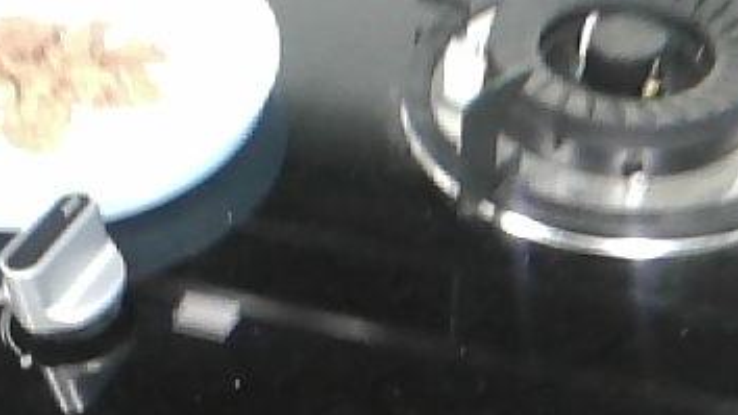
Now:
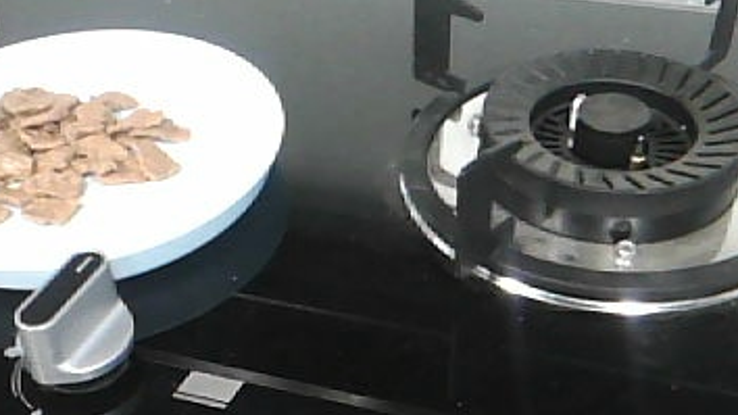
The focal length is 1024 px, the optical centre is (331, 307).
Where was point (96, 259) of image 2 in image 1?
[83, 201]
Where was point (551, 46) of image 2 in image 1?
out of view
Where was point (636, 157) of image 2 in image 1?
[651, 85]
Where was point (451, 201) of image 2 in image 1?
[455, 134]
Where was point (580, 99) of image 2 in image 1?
[592, 20]
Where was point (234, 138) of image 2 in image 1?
[228, 64]
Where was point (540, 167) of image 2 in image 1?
[550, 96]
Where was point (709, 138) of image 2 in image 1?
[727, 65]
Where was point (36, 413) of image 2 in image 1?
[26, 360]
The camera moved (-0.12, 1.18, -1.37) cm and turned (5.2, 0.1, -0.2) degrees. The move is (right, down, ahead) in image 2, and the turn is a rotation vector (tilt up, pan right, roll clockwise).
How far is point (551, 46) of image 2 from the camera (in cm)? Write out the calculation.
In image 1: out of view, so can't triangulate
Depth ~ 55.1 cm
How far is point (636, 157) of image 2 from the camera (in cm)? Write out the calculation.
In image 1: (651, 85)
Lens distortion: small
Corrected for the turn = (651, 85) rotated by (-5.2, -0.1, 0.2) degrees = (645, 182)
Shift in y = 182 - 157 = 25 px
Pixels from centre = 182 - 307 = -125 px
Depth = (focal length * move down - pixels from centre * move ahead) / shift = (1024 * 1.18 - (-125) * (-1.37)) / 25 = (1208.32 - 171.25) / 25 = 1037.07 / 25 = 41.5 cm
